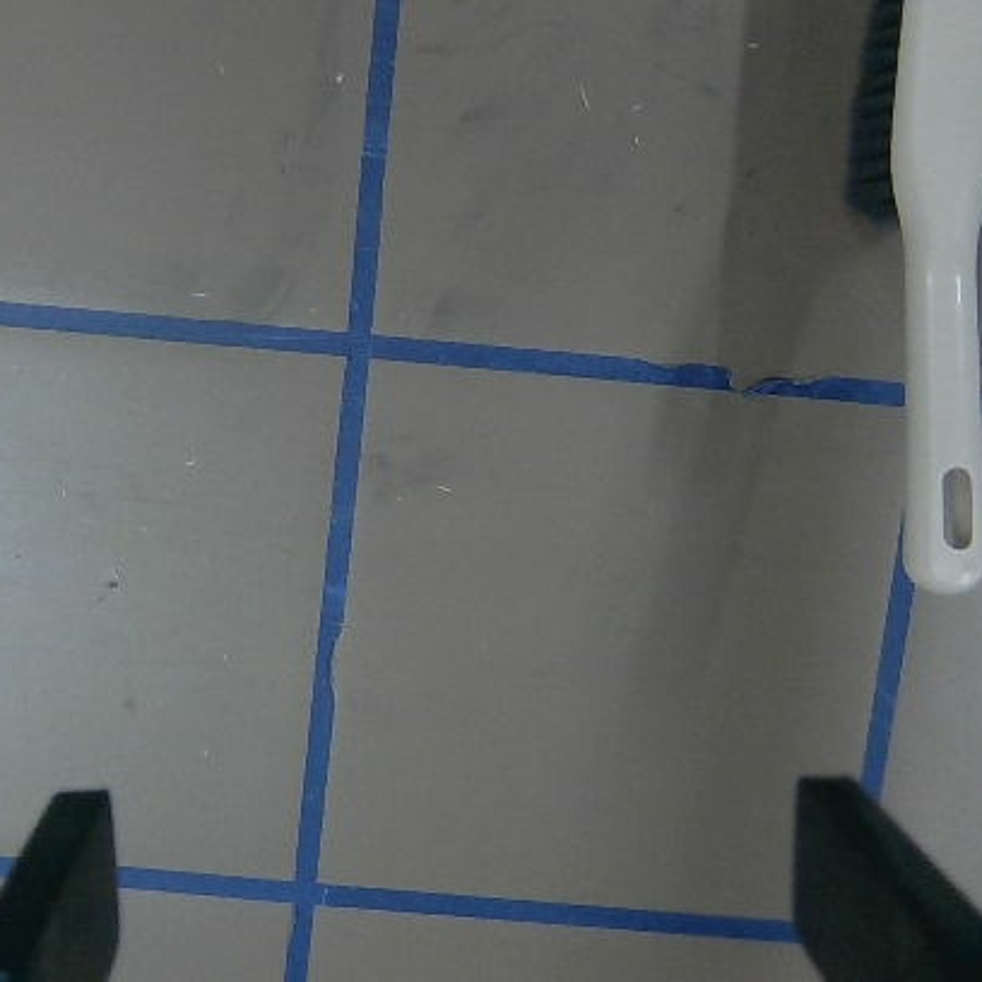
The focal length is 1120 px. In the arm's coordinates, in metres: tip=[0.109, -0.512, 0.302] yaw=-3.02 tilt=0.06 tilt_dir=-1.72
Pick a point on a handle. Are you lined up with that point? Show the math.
Handle: pixel (944, 475)
Going straight down, the gripper lands at: (388, 511)
Error right in the image ≈ 0.187 m
Error up in the image ≈ 0.019 m
Image right, in the arm's axes = (cos(yaw), sin(yaw)) = (cos(-3.02), sin(-3.02)) = (-0.993, -0.121)
Image up, in the arm's axes = (-sin(yaw), cos(yaw)) = (0.121, -0.993)
Move = error right × image right + error up × image up = 0.187 × (-0.993, -0.121) + 0.019 × (0.121, -0.993) = (-0.183, -0.041) m
Target = tip + move = (0.109, -0.512) + (-0.183, -0.041) = (-0.074, -0.553) m
Distance to move = √((-0.183)² + (-0.041)²) = 0.188 m
Lined up (within 0.02 m)? 0.188 ≥ 0.02, so no
